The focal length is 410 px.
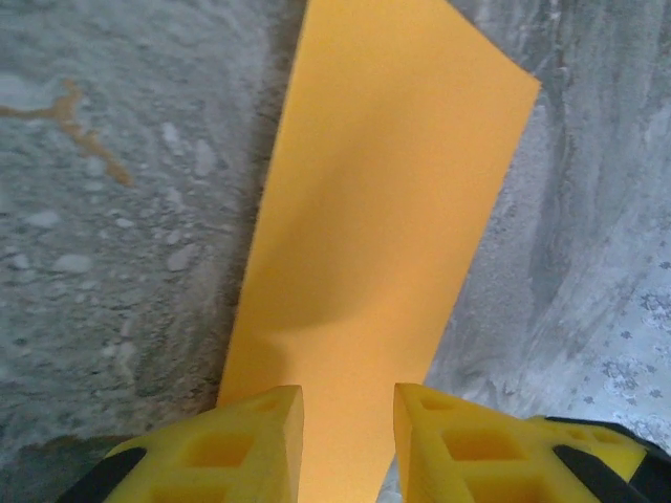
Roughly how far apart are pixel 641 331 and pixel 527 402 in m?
0.365

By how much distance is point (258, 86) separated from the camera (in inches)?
2.58

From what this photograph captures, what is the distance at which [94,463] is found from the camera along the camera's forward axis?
74 mm

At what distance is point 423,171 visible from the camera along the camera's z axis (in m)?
0.103

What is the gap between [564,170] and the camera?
0.577 ft

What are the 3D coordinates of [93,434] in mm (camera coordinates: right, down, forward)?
(-43, 32, 71)

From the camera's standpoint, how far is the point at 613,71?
6.62 inches

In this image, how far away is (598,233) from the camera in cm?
26.7

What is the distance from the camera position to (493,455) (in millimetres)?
70

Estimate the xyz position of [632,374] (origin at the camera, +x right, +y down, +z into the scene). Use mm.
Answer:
(421, 176, 586)

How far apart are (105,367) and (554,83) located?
0.150 metres

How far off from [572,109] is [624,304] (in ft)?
1.611

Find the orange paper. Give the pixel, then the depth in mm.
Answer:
(388,189), 97 mm

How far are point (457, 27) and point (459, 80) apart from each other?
12 millimetres

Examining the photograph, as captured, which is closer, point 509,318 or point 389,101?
point 389,101

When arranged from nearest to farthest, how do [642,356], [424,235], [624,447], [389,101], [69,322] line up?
[69,322] → [389,101] → [424,235] → [624,447] → [642,356]

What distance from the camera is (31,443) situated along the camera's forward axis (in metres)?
0.064

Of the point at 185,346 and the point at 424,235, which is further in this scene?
the point at 424,235
